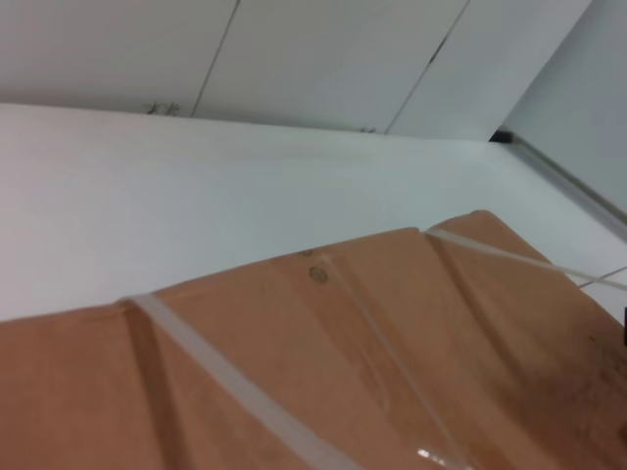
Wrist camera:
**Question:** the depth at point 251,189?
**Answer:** 25.8 inches

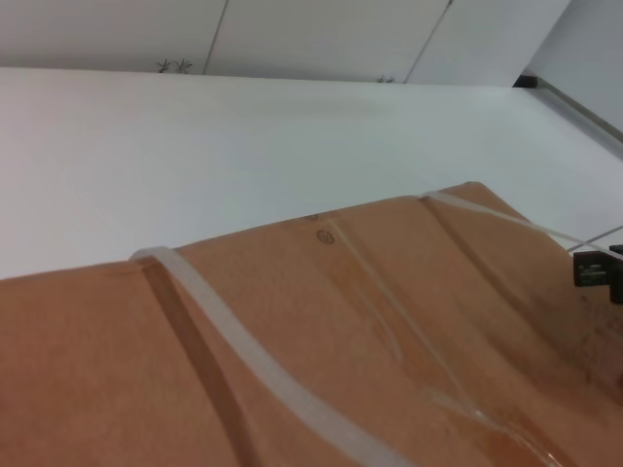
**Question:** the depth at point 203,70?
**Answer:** 28.2 inches

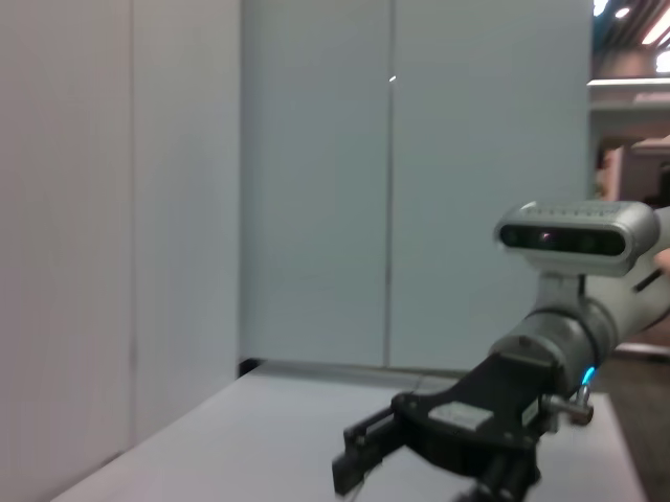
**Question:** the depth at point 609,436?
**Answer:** 40.9 inches

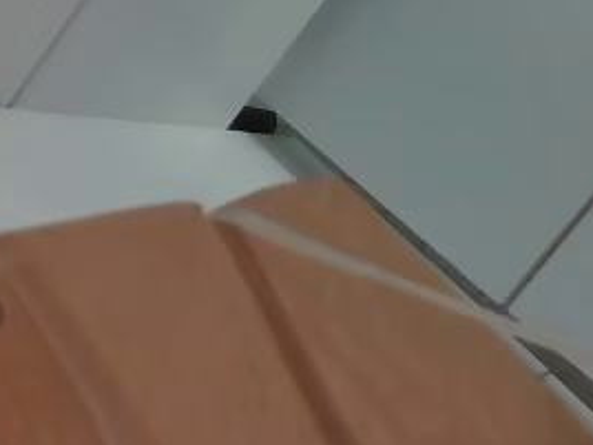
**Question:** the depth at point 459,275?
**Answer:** 54.9 inches

